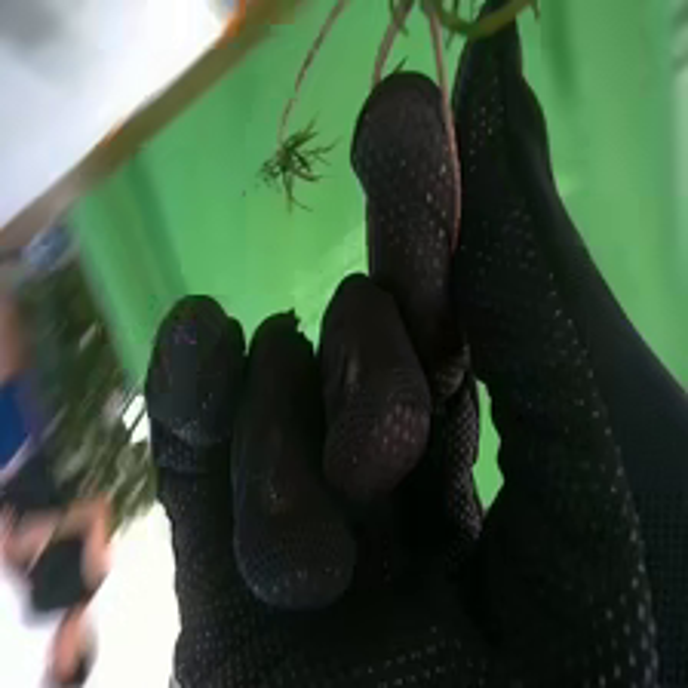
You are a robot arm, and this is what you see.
### Which of the point at x=646, y=287 and the point at x=38, y=216 is at the greater distance from the camera?
point at x=646, y=287

### What's the distance to the point at x=339, y=75 from the camera position? Use m. Leave out the unit.
1.157

### Measured from the camera, is the point at x=90, y=81 farther than the point at x=231, y=173?
No.

### I'd like the distance from the camera to the point at x=109, y=431. Use m. Leave out the unit.
2.594

### What's the z-distance of the point at x=127, y=655 from the camera? Use m. Leave out the unit.
2.726

